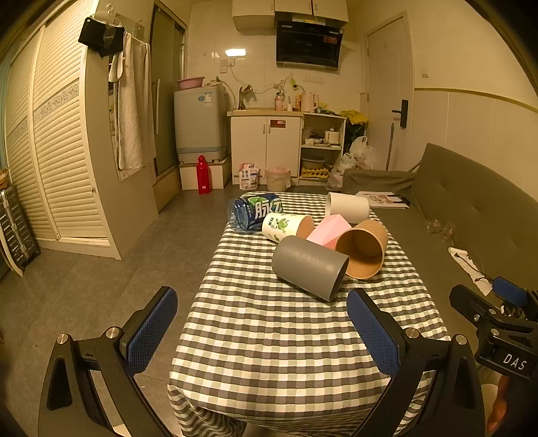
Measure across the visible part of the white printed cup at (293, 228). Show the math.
Physical size ≈ 9.4 cm
Opposite edges: (262, 226), (312, 230)
Apparent size = √((312 − 262)² + (230 − 226)²) = 50 px
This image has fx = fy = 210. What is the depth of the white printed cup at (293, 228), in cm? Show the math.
Depth = focal length × physical size / apparent size = 210 × 9.4 / 50 = 39.5 cm
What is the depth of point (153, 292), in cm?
89.9
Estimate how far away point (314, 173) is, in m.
2.13
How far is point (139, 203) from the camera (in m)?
1.29
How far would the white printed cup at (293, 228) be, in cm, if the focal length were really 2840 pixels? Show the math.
Depth = focal length × physical size / apparent size = 2840 × 9.4 / 50 = 533.9 cm
